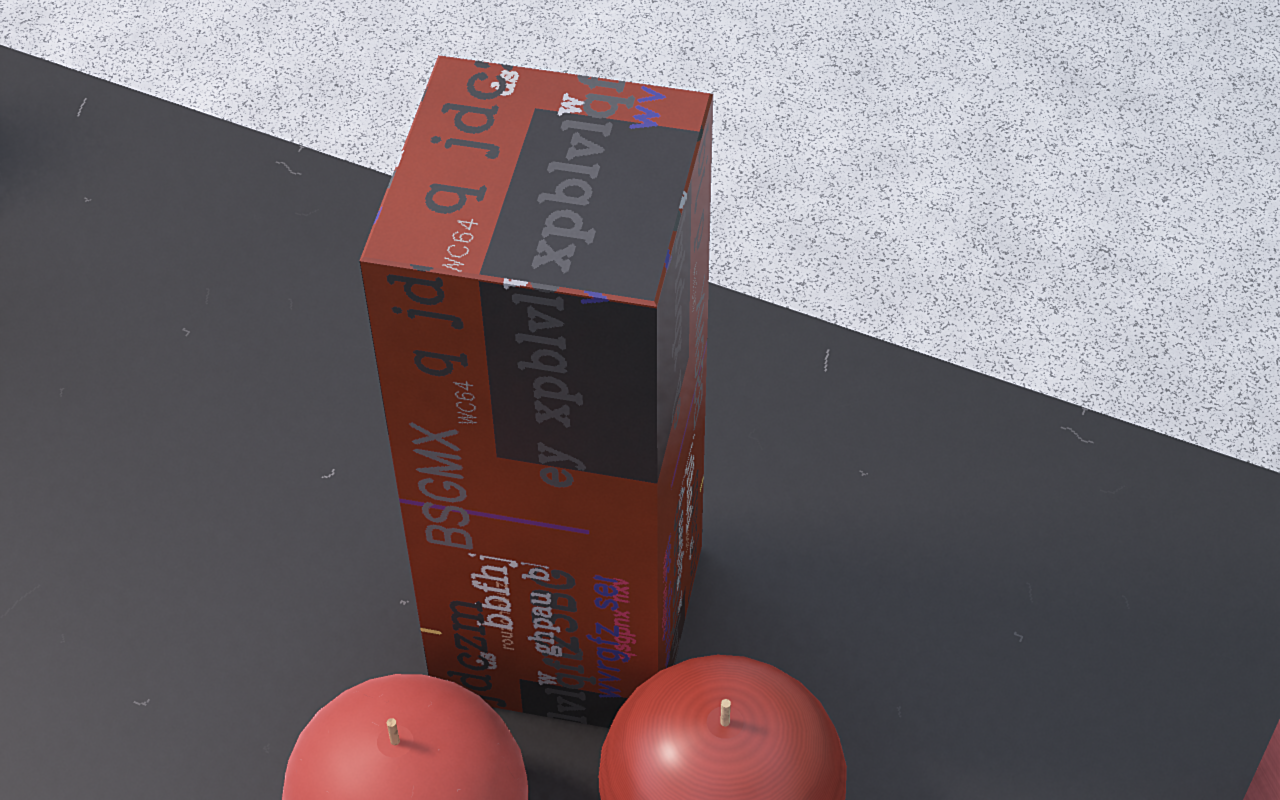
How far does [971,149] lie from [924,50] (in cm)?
11.6

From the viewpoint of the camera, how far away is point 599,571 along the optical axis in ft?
1.92

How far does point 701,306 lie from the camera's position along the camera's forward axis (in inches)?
22.96

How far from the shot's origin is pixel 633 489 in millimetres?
552

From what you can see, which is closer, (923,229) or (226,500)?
(226,500)

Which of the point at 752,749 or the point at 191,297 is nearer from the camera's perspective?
the point at 752,749

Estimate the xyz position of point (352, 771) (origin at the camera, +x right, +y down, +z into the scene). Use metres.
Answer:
(-0.077, 0.099, 0.577)

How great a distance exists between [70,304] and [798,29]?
110.4 centimetres

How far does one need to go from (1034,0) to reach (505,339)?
53.89 inches

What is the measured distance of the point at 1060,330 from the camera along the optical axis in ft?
5.18

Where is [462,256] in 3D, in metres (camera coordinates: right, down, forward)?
(-0.041, -0.033, 0.502)

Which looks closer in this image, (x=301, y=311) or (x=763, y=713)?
(x=763, y=713)

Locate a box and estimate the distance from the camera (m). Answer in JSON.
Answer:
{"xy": [547, 377], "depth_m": 0.522}

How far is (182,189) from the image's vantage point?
792mm

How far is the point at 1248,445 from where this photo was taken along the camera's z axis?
59.57 inches

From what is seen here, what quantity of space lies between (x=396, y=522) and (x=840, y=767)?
0.18 m

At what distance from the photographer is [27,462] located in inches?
28.21

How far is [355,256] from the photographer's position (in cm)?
77.1
